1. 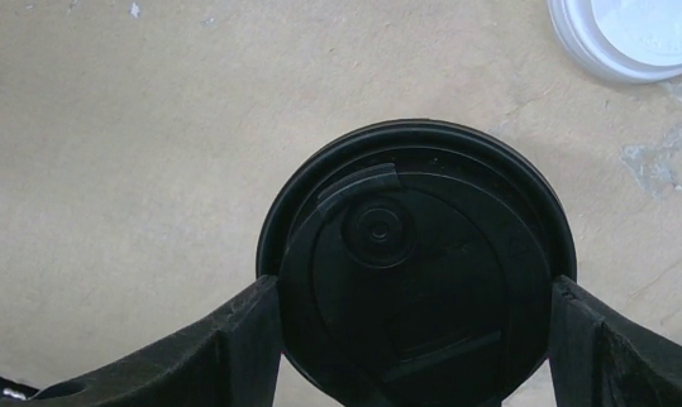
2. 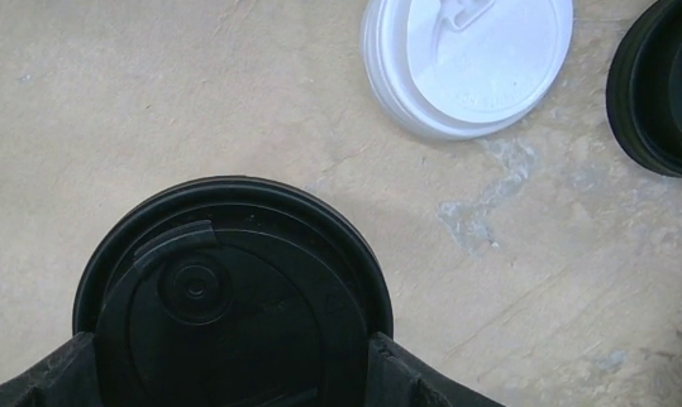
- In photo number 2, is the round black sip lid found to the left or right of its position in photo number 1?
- Left
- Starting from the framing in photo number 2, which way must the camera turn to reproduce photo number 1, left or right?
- Left
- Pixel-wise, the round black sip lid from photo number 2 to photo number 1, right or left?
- Right
